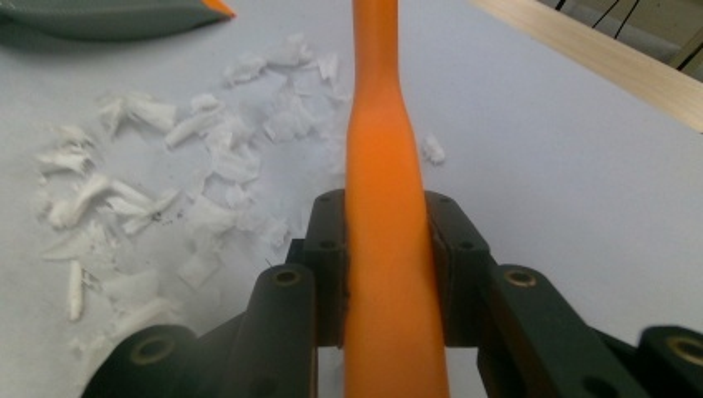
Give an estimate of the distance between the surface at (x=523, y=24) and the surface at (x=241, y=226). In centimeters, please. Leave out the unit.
32.8
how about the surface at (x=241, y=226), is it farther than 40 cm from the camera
No.
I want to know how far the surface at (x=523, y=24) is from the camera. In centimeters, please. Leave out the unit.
34.2
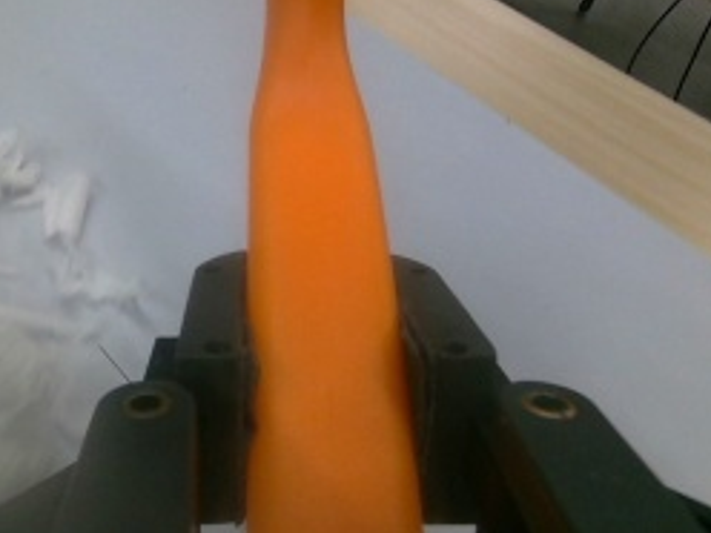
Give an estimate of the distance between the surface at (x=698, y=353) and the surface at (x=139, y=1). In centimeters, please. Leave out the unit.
25.9
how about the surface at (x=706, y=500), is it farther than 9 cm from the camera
Yes.
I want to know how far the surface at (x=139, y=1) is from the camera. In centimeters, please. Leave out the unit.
27.3
